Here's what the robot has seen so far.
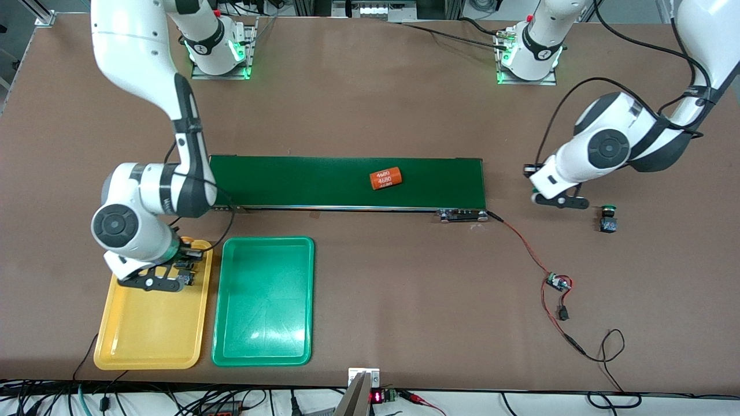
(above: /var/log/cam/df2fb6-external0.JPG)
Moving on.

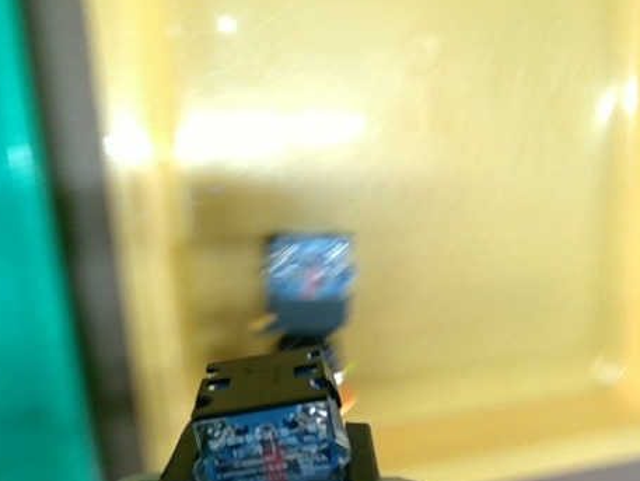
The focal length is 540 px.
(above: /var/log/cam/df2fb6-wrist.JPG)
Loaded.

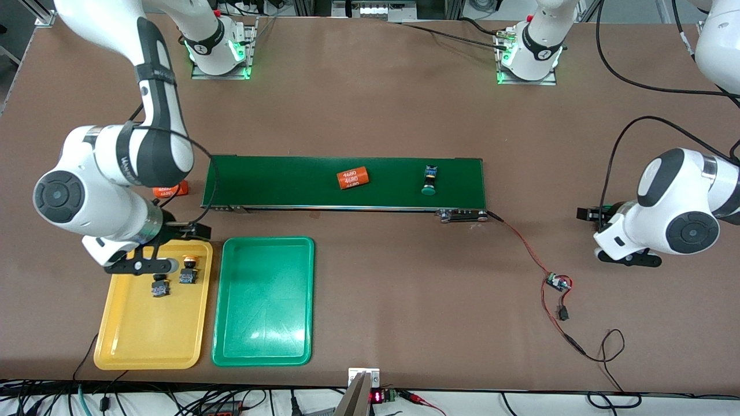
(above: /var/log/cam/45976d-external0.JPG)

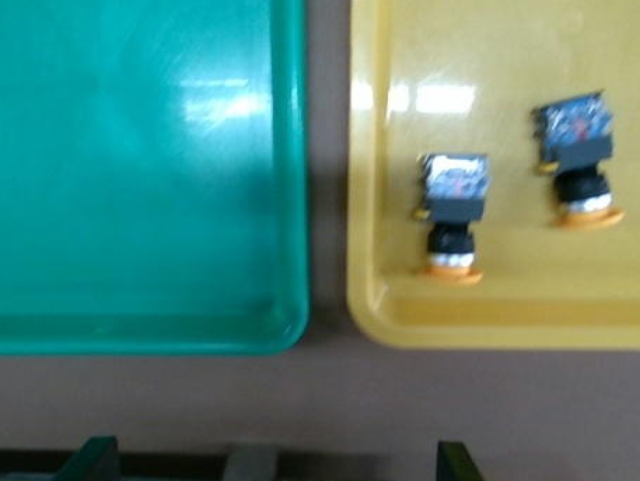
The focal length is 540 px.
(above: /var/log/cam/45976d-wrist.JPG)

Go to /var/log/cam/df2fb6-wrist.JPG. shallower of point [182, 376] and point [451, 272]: point [182, 376]
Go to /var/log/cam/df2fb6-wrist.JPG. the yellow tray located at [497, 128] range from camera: 257 mm
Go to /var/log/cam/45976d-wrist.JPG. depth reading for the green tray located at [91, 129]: 345 mm
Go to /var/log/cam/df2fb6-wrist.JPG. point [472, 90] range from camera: 253 mm
